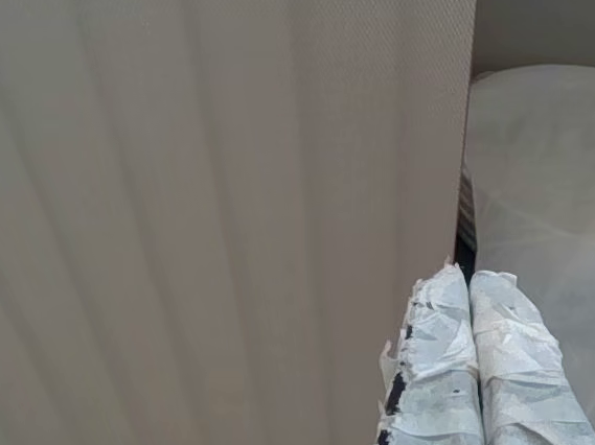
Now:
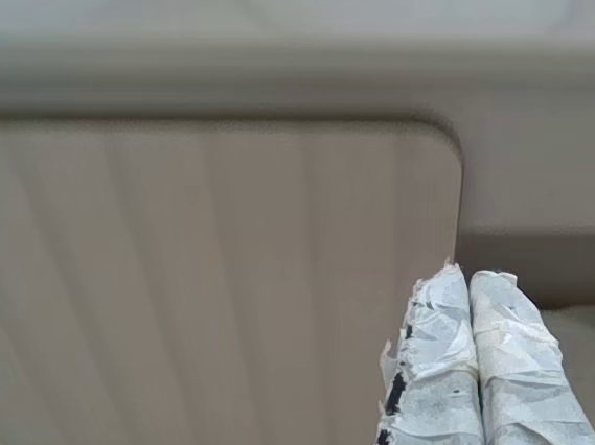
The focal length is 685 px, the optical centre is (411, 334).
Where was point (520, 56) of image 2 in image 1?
out of view
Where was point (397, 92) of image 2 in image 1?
out of view
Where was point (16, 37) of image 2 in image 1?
out of view
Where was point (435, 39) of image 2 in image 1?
out of view
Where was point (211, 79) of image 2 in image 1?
out of view
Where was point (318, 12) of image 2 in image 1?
out of view
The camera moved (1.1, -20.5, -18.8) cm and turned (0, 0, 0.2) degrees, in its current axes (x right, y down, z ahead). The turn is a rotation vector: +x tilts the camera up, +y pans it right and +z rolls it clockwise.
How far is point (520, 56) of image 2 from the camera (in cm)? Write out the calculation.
In image 1: out of view, so can't triangulate
Depth ≈ 29.5 cm
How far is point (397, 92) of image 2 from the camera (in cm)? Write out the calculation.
In image 1: out of view, so can't triangulate
Depth ≈ 31.0 cm
